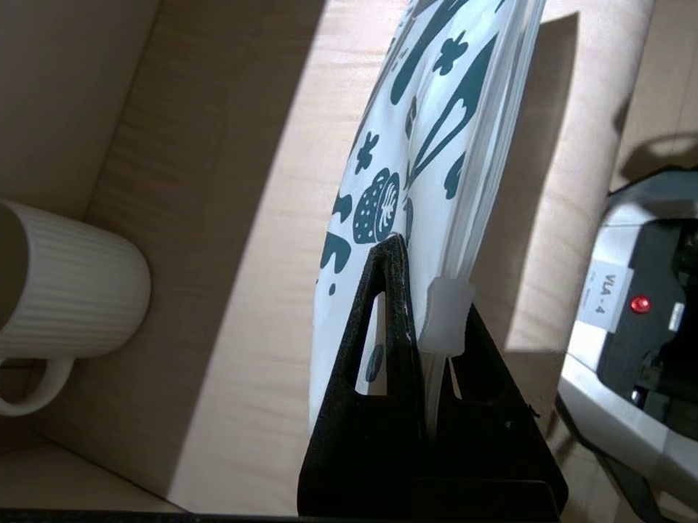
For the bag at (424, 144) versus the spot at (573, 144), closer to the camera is the bag at (424, 144).
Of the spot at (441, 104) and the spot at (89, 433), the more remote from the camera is the spot at (89, 433).
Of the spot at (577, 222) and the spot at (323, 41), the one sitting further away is the spot at (323, 41).
